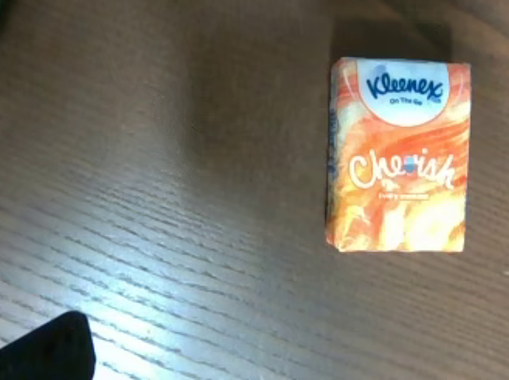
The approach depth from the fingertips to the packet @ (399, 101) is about four inches.
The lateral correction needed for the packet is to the right.
